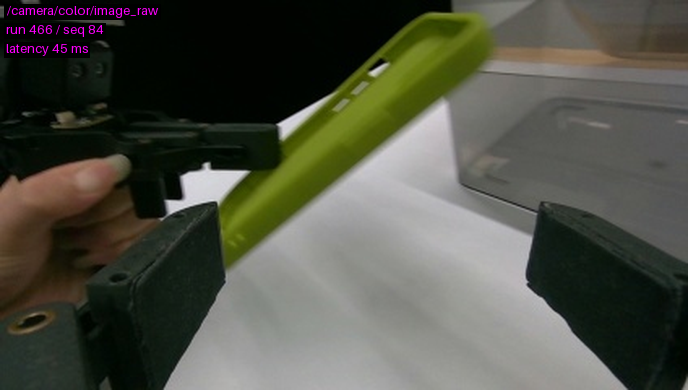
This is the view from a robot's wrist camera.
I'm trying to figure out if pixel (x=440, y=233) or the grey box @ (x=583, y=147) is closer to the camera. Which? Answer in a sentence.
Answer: The grey box @ (x=583, y=147) sits closer.
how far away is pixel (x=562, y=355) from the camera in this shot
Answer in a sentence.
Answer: That's 16.7 cm.
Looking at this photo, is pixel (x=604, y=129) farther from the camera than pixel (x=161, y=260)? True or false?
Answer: true
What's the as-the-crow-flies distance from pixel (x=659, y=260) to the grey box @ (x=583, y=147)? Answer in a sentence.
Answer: That's roughly 14.5 cm.
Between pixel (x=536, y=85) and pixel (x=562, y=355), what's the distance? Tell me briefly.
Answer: Roughly 13.7 cm.
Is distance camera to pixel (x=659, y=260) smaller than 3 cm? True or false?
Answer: false
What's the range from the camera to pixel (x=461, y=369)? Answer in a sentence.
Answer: The camera is 17.5 cm from pixel (x=461, y=369).
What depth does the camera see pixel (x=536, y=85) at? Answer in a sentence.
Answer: I'd say 18.8 cm.
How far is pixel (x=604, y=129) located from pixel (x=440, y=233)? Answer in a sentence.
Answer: They're about 11.5 cm apart.
